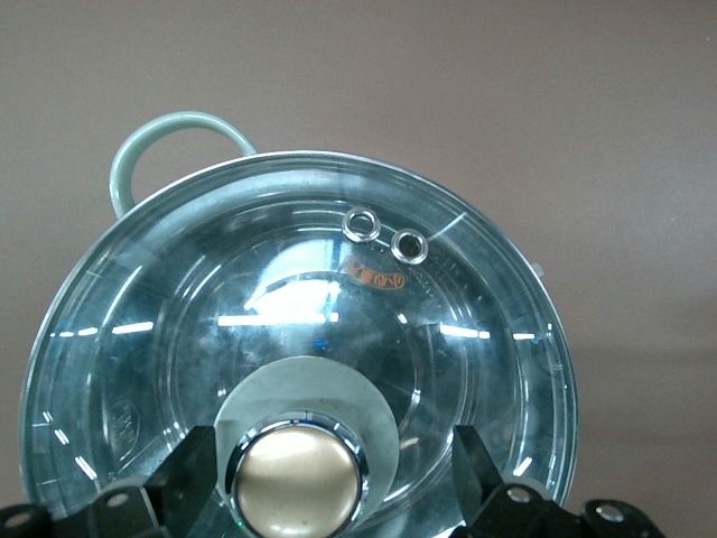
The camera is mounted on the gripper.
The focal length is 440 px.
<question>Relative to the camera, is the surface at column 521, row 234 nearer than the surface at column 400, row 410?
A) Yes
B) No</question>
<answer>B</answer>
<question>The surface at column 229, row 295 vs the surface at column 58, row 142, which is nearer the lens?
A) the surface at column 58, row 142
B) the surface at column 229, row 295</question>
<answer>B</answer>
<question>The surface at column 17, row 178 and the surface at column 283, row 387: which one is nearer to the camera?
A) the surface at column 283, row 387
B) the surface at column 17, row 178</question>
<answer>A</answer>
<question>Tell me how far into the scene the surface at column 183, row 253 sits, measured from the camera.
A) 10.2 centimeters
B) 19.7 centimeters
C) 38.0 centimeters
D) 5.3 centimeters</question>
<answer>B</answer>
